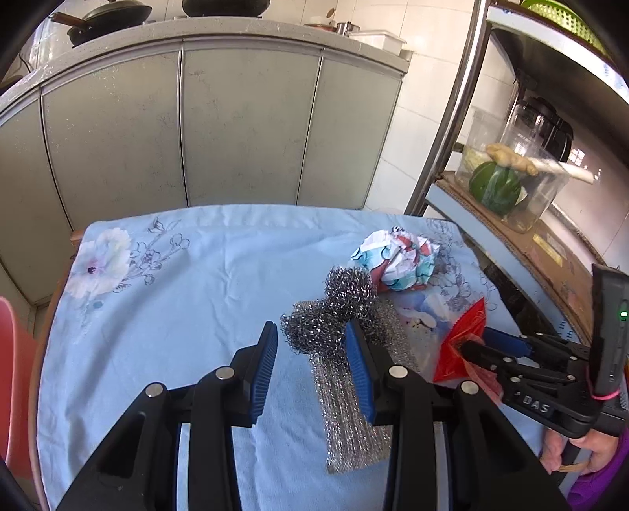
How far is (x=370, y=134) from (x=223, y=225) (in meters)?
0.820

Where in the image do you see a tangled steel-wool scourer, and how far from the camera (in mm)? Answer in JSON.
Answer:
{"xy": [330, 315], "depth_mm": 141}

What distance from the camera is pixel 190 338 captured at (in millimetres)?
153

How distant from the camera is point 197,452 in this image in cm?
4.2

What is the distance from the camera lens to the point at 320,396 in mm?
141

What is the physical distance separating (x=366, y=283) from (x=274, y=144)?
657 mm

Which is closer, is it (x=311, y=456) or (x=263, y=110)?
(x=311, y=456)

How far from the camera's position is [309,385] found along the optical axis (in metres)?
0.148

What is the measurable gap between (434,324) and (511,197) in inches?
11.45

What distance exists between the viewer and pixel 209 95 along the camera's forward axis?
46.0 centimetres

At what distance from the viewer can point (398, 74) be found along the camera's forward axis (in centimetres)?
65.1

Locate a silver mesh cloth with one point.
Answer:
[350,417]

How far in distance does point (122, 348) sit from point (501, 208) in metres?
0.516

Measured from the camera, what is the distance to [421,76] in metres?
0.608

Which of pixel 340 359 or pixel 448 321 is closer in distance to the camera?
pixel 340 359

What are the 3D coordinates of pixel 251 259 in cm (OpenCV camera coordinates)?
(-5.4, -0.6, 21.1)

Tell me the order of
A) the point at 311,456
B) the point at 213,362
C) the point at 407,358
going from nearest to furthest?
the point at 311,456
the point at 213,362
the point at 407,358

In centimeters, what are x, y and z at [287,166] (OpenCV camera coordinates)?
(-8.6, -33.3, 75.3)

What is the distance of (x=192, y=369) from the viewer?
0.139 m
